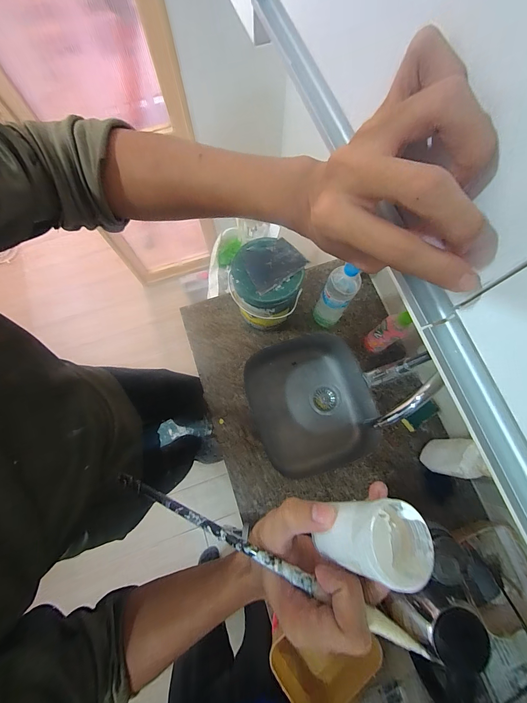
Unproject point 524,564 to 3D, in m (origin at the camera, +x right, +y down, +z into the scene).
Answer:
(0.618, 0.503, 0.688)

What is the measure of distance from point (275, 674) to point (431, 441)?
64.9 cm

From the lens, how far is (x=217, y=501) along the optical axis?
1.641 m

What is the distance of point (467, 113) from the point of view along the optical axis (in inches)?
4.39

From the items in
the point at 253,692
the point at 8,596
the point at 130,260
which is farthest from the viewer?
the point at 130,260

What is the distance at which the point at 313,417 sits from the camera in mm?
1094

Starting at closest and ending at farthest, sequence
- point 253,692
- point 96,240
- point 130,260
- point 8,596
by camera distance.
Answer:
point 8,596 → point 253,692 → point 130,260 → point 96,240

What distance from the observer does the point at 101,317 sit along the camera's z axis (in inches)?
79.52

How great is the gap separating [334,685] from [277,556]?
73.7cm

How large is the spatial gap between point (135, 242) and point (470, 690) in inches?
103.76

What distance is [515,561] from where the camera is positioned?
706 millimetres

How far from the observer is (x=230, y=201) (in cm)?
24.1

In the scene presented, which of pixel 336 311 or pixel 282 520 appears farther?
pixel 336 311

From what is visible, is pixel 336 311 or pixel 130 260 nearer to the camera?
pixel 336 311

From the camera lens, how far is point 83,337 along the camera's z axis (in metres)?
1.968

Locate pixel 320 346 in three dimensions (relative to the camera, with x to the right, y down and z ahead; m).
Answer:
(0.208, -0.017, 1.065)

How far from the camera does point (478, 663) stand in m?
0.493

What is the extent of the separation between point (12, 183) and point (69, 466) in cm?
31.1

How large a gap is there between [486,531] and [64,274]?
282.8 cm

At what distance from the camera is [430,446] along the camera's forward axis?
796mm

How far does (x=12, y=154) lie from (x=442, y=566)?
744 mm

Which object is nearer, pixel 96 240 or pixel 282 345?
pixel 282 345

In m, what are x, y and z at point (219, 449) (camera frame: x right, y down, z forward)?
(-0.212, 0.472, 1.395)
